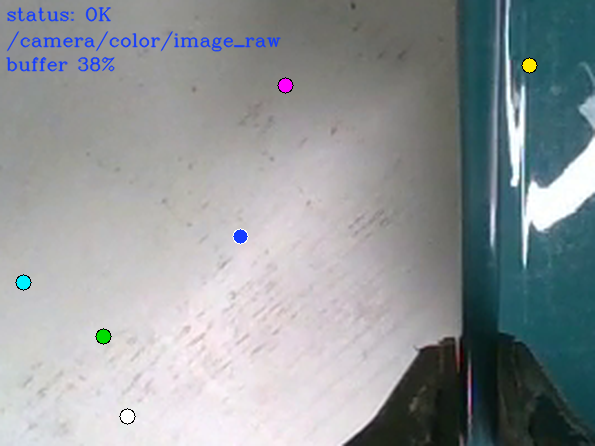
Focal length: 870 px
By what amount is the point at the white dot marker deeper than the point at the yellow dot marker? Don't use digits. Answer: Four centimetres.
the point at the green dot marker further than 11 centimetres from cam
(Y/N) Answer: Y.
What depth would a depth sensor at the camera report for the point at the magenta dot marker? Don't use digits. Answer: Eighteen centimetres.
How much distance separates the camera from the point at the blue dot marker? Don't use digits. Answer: Twenty centimetres.
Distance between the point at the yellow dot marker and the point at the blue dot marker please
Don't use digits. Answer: Seven centimetres.
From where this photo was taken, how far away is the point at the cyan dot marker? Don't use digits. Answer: Twenty-one centimetres.
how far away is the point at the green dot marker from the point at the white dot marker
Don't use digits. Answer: Two centimetres.
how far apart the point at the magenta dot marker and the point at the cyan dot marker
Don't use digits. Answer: Eight centimetres.
